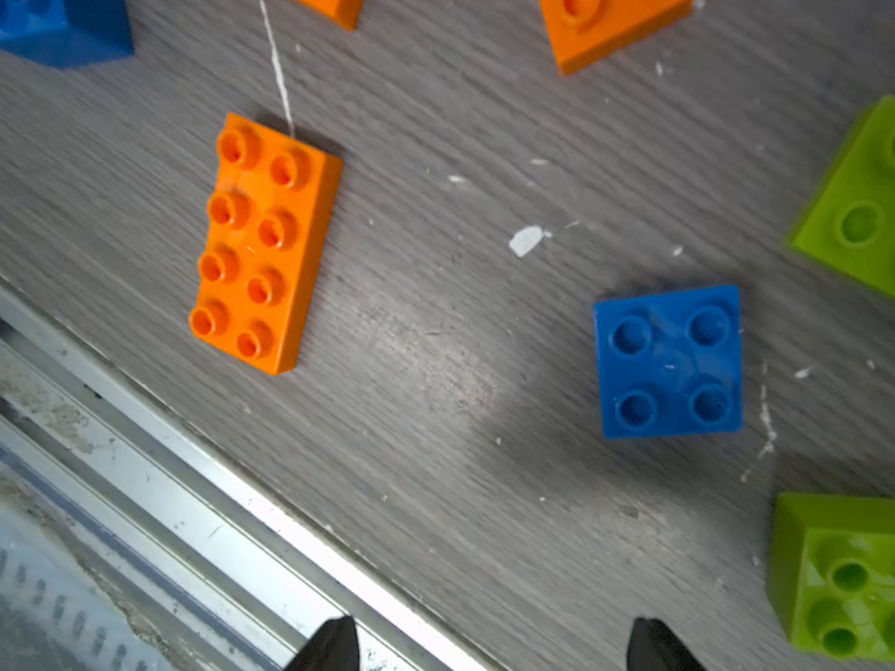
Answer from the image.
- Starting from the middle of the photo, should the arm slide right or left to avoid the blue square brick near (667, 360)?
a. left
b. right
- a.
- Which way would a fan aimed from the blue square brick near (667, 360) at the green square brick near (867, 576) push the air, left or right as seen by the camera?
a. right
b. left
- a.
